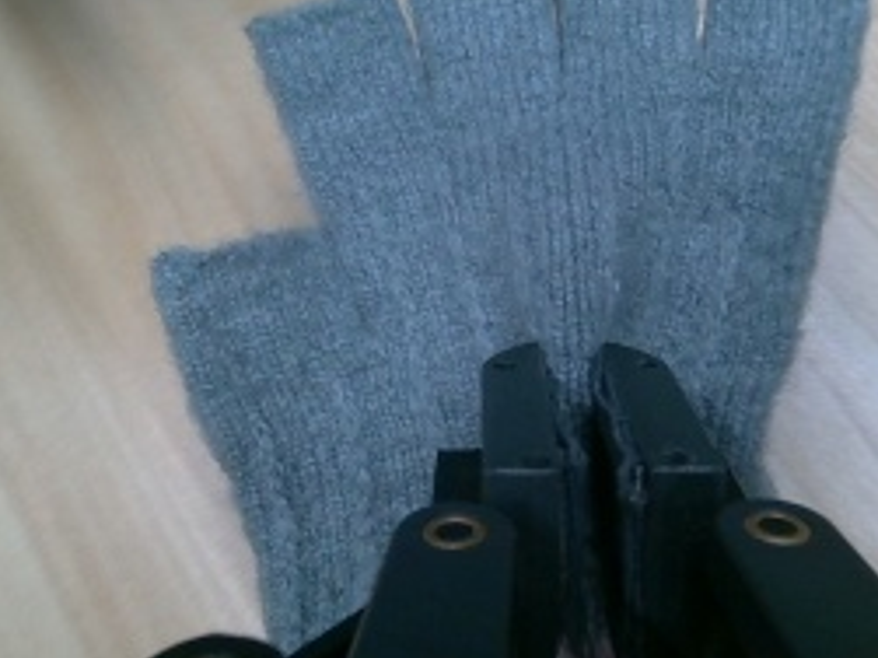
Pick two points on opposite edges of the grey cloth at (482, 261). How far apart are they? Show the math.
Physical size ≈ 9.7 cm
Edge pixels: (178, 366), (840, 138)
Size in pixels = √((840 − 178)² + (366 − 138)²) = 700 px
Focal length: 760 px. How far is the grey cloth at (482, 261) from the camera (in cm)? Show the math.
Depth = focal length × physical size ÷ size in pixels = 760 × 9.7 ÷ 700 = 10.5 cm
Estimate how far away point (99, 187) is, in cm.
16.5
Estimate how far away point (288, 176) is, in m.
0.16
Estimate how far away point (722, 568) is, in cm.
6.7
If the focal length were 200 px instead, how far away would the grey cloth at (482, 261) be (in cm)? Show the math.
Depth = focal length × physical size ÷ size in pixels = 200 × 9.7 ÷ 700 = 2.8 cm
